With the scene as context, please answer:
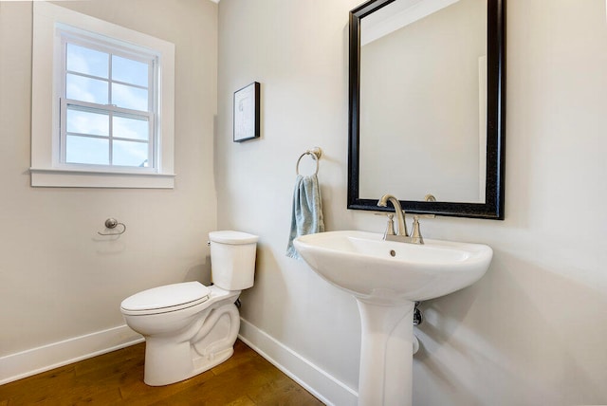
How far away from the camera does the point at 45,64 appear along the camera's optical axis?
165 centimetres

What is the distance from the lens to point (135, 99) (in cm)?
204

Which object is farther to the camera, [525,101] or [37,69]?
[37,69]

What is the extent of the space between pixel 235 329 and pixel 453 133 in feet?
5.64

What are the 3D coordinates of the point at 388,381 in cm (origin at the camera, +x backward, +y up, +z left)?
(-95, -61, -29)

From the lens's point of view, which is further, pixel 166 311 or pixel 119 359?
pixel 119 359

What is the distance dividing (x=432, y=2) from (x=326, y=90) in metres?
0.55

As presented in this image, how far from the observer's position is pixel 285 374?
1.64m

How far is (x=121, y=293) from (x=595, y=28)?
2.58 metres

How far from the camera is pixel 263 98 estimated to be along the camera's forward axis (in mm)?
1835

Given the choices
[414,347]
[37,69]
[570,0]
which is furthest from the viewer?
[37,69]

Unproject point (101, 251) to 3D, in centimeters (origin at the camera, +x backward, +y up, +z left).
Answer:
(-185, -32, 133)

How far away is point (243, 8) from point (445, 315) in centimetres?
227

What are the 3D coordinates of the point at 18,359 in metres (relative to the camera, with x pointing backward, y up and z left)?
(-1.59, -0.88, 1.61)

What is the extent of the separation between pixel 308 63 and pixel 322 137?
0.43 m

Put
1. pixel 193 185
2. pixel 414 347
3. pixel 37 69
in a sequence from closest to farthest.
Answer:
pixel 414 347, pixel 37 69, pixel 193 185

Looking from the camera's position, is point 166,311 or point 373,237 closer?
point 373,237

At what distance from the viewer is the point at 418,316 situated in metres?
1.08

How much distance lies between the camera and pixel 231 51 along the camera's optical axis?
2135mm

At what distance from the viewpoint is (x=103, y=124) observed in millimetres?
1926

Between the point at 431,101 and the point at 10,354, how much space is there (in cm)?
252

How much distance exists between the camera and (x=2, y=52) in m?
1.53

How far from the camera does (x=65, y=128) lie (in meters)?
1.77
